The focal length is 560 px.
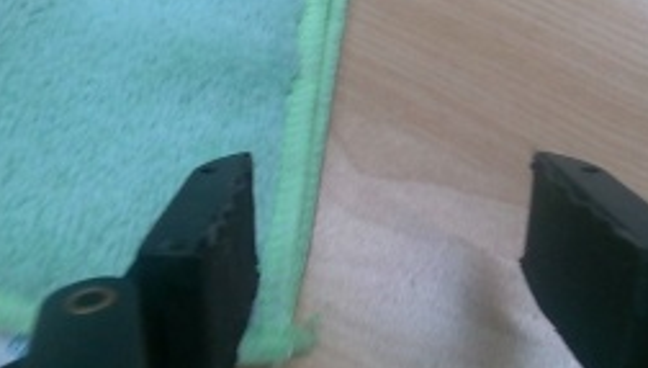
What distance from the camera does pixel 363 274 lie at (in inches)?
5.04

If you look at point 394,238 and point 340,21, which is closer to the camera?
point 394,238

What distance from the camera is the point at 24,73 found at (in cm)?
15.7

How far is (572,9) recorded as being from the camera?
0.511 ft

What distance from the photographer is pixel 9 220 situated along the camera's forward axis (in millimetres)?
139

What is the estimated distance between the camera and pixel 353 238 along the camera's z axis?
13.2 cm

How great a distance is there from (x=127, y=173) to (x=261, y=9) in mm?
61

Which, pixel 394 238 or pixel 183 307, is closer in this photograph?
pixel 183 307

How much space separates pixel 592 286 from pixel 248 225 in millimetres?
53

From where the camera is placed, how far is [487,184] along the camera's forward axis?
135 mm

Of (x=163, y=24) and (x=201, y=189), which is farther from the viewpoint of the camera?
(x=163, y=24)

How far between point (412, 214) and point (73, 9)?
117 mm

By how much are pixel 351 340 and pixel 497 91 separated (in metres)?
0.075

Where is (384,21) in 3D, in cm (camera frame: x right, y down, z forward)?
(1.7, -4.6, 15.7)

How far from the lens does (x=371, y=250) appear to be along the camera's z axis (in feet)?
0.427

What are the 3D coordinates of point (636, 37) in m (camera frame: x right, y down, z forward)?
(0.087, -0.041, 0.150)

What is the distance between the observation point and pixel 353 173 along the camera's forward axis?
13.8 cm

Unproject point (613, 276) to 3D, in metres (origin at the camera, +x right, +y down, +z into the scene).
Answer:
(0.037, 0.012, 0.071)

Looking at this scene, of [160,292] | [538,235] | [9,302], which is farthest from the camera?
[9,302]

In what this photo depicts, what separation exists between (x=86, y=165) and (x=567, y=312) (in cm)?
11.7

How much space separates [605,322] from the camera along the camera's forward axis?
7.3 cm

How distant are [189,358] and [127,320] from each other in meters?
0.013

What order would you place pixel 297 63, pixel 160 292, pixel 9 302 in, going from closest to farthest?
pixel 160 292 → pixel 9 302 → pixel 297 63
